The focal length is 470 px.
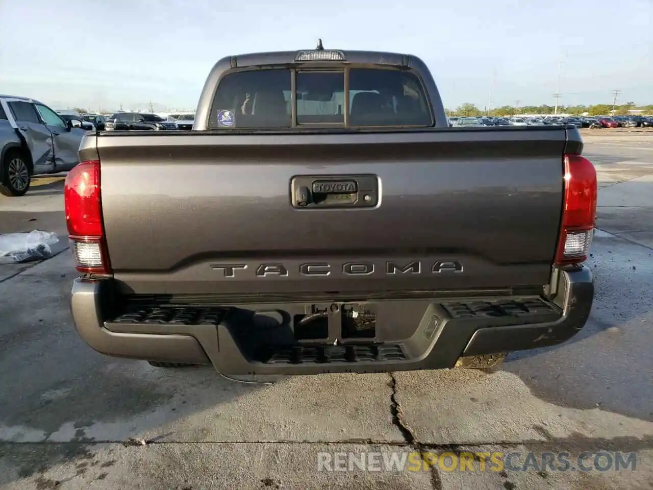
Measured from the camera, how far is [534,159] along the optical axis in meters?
2.16

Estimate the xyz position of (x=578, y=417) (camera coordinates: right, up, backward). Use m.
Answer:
(1.49, -1.02, -2.76)

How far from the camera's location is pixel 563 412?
2814mm

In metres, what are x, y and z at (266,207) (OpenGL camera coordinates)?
(-0.27, 0.17, -2.12)

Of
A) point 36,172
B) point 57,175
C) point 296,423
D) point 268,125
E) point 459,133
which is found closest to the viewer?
point 459,133

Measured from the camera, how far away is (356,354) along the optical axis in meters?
2.29

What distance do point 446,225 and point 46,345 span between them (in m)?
3.32

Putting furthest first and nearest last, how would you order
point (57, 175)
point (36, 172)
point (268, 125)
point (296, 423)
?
point (57, 175), point (36, 172), point (268, 125), point (296, 423)

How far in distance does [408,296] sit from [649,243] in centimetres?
596

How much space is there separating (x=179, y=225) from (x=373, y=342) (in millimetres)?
1117

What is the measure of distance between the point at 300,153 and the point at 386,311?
0.88m

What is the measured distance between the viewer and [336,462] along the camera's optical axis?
2414 mm

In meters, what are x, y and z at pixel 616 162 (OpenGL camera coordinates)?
(11.37, 3.24, -18.38)

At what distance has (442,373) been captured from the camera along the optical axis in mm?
3273

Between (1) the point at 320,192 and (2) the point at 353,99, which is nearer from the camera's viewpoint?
(1) the point at 320,192

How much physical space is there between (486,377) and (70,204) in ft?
9.01

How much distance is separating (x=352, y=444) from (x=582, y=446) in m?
1.23

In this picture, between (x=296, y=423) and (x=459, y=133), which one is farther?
(x=296, y=423)

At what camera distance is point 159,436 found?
8.65 ft

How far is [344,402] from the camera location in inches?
115

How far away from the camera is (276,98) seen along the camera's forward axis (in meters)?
3.46

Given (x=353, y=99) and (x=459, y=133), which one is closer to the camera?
(x=459, y=133)

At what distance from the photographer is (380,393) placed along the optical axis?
9.90ft
